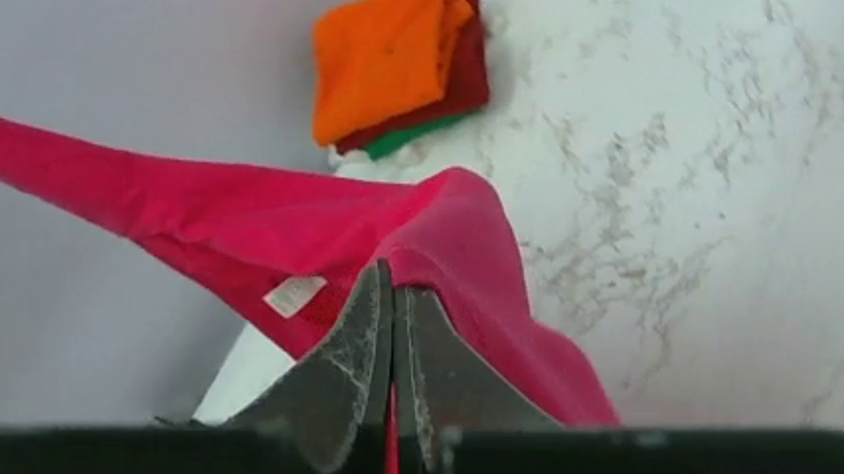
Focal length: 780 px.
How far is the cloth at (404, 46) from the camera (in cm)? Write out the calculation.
True size ≈ 20.6 cm
Endpoints: (319, 82), (469, 20)
Size in the image = √((469 − 319)² + (82 − 20)²) = 162 px
Distance = focal length × true size ÷ size in the image = 780 × 20.6 ÷ 162 = 99.2 cm
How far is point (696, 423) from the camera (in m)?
0.591
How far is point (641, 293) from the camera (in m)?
0.685
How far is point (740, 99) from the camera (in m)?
0.742
